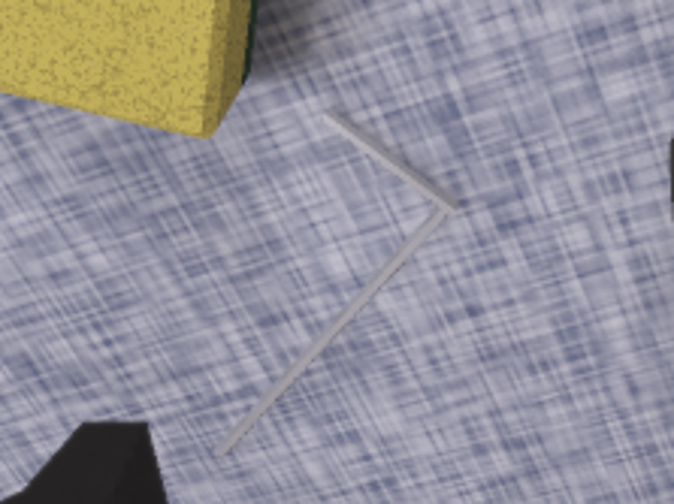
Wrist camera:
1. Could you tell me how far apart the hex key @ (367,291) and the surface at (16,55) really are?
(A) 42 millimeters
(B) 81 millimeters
B
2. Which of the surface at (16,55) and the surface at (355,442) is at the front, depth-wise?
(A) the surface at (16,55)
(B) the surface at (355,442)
A
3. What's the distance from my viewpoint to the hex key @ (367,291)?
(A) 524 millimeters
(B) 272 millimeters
B
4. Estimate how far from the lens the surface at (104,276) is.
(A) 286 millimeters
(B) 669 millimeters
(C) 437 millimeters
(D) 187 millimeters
A
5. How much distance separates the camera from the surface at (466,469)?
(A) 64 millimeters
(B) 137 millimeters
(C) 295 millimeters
C
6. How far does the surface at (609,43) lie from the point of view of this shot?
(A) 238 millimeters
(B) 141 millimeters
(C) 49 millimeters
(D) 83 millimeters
A
